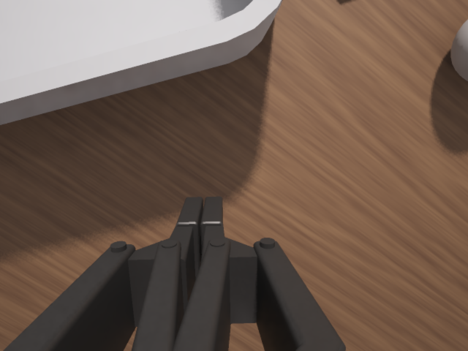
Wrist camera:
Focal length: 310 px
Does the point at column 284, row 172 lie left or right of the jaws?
right

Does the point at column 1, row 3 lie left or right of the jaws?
left

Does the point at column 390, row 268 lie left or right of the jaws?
right

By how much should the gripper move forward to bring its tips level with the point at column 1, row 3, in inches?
2.0

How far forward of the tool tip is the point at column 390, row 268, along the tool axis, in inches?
1.8

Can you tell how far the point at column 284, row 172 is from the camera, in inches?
7.5

